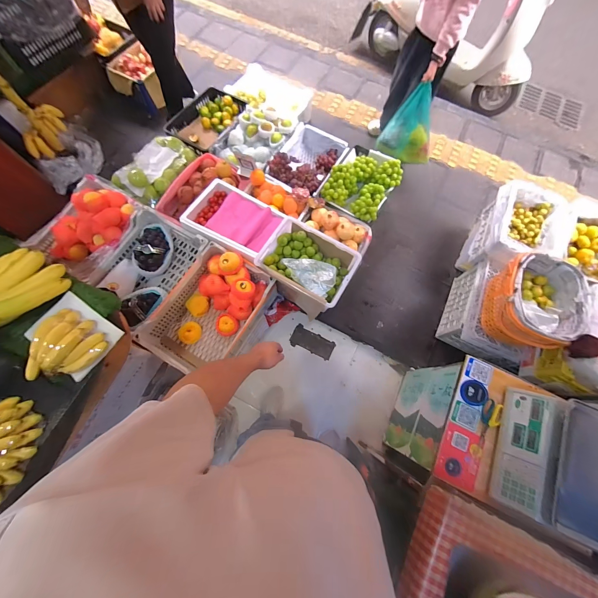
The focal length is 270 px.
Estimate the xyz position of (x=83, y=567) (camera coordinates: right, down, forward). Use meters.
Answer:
(-0.110, 0.137, 0.137)

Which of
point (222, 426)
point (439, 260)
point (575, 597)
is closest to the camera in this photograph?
point (575, 597)

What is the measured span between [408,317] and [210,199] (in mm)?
1264

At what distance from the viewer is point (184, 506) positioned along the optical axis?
185 mm

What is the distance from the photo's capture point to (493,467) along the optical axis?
799mm

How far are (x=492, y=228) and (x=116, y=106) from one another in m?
2.75

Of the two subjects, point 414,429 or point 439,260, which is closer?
point 414,429

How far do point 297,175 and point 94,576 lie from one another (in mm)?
1655

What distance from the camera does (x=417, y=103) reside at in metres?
1.49

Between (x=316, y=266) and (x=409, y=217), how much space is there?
0.95m

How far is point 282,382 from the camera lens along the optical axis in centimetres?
155.0

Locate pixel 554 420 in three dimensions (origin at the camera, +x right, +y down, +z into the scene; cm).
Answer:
(72.2, 34.3, 75.6)

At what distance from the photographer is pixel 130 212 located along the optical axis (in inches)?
51.57

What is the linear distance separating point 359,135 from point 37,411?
238.3cm

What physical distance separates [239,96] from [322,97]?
679 mm

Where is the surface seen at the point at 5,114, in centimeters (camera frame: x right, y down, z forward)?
(-177.8, -111.4, 161.7)

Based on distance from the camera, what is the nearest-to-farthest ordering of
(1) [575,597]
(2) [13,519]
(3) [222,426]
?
(2) [13,519]
(1) [575,597]
(3) [222,426]

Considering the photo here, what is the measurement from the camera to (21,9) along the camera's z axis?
4.849 ft

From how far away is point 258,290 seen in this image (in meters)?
1.25

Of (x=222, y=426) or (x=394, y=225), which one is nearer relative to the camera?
(x=222, y=426)

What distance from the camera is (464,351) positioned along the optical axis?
1435 mm

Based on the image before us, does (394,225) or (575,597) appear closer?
(575,597)

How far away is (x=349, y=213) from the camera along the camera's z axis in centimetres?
142.1
